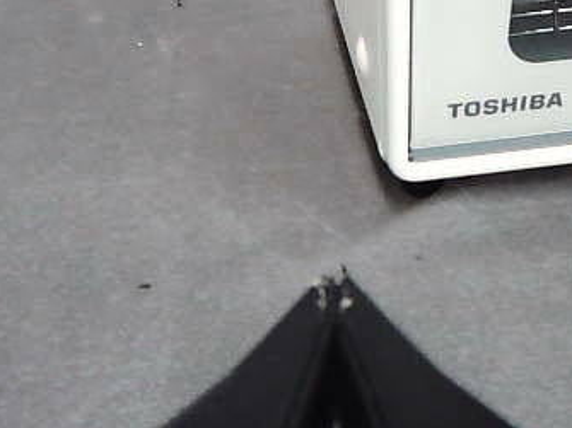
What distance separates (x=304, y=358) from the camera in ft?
0.331

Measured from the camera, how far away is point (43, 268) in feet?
0.976

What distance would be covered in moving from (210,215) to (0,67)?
176mm

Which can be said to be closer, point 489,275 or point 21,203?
point 489,275

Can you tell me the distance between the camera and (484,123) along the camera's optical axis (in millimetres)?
269

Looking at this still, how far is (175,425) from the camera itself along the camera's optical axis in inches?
3.44

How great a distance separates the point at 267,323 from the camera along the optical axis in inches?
10.58

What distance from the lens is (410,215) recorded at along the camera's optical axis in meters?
0.302

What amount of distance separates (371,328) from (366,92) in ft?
0.684

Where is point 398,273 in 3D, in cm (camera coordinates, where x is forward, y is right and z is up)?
(28.0, 4.1, -2.2)

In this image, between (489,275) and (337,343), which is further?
(489,275)

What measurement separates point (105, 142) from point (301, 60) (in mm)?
110

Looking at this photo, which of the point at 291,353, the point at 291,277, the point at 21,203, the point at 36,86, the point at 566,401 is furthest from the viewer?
the point at 36,86

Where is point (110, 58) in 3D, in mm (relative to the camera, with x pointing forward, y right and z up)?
(413, -93, 83)

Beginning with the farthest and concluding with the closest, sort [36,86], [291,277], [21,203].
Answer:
[36,86] → [21,203] → [291,277]

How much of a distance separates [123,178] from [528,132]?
168mm

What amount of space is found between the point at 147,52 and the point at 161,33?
0.067 ft

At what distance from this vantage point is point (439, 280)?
27.5 centimetres

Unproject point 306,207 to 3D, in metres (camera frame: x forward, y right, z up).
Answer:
(0.311, 0.008, 0.003)

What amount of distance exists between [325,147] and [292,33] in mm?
107

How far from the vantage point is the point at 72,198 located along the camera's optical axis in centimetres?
32.7

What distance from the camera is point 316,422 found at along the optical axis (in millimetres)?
103

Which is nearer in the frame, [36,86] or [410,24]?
[410,24]
